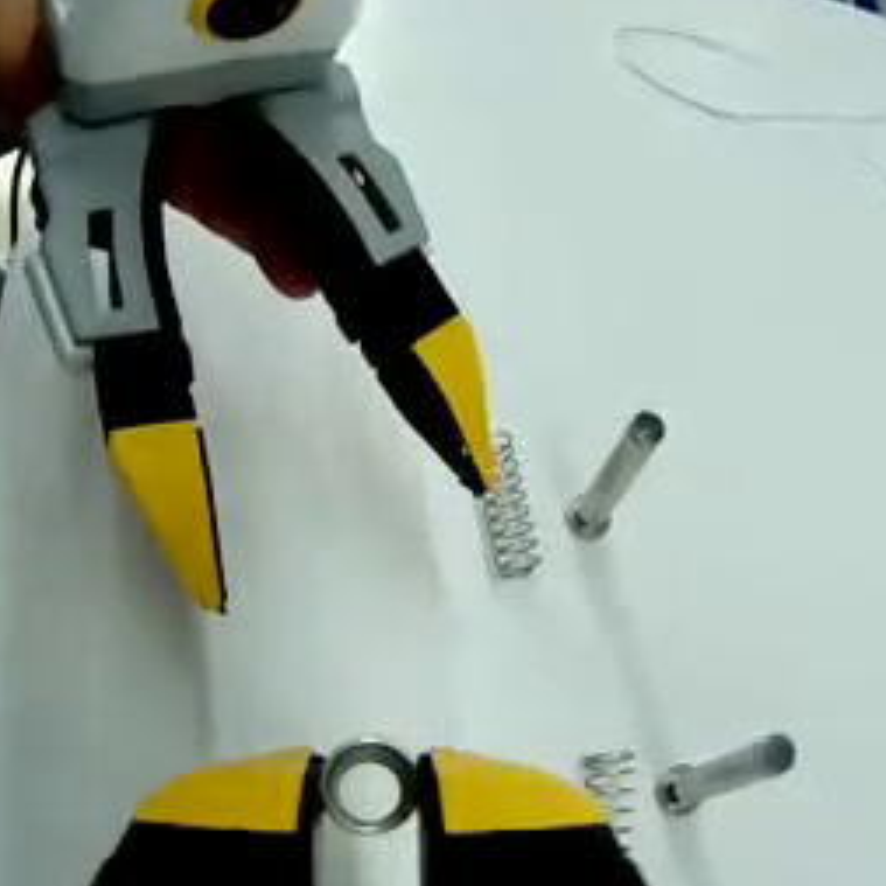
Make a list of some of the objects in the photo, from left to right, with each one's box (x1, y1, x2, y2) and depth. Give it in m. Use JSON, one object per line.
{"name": "metal spring", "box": [476, 431, 543, 578], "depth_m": 0.243}
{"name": "metal cylinder pin", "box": [564, 410, 665, 539], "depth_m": 0.245}
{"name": "metal spring", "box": [581, 749, 637, 844], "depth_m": 0.200}
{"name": "metal cylinder pin", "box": [655, 735, 795, 816], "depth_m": 0.189}

